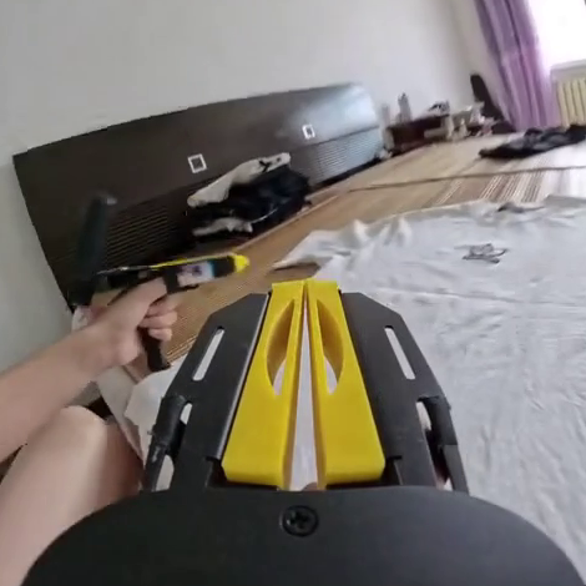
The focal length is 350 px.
So how far away from us is the spot at (331, 1) in this picture?
191 cm
If I'm looking through this camera, how far away is the spot at (483, 403)?
30 cm
is the camera less than 91 cm away from the spot at (278, 110)
No
